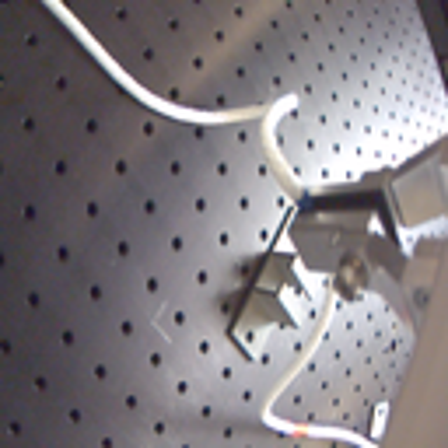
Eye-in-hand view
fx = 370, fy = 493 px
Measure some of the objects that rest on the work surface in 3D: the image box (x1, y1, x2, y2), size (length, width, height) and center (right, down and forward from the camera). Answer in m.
gray metal bracket: [231, 210, 301, 360], [0.082, 0.046, 0.029], [0.045, 0.040, 0.259] m

